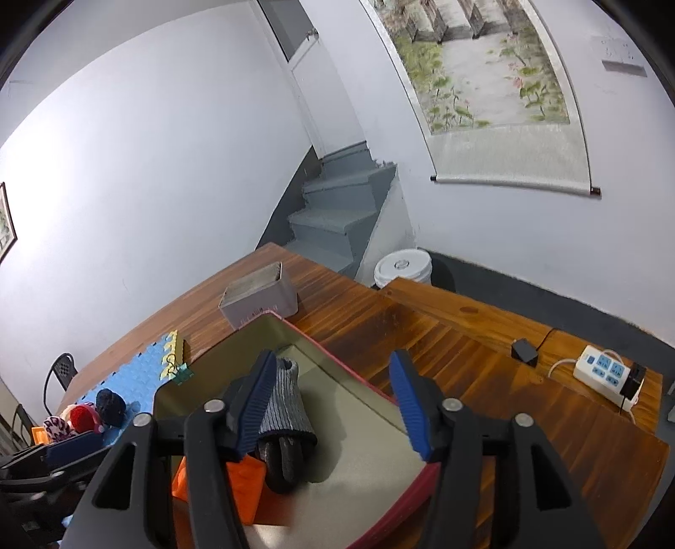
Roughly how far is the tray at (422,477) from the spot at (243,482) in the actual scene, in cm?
approximately 11.7 cm

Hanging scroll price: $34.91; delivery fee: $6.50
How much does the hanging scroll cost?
The hanging scroll costs $34.91.

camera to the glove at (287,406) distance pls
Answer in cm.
approximately 18.5 cm

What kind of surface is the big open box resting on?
A brown wooden table

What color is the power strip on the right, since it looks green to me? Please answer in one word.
White

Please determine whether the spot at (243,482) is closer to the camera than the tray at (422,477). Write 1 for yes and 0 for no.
0

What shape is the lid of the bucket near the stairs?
The bucket's lid is round.

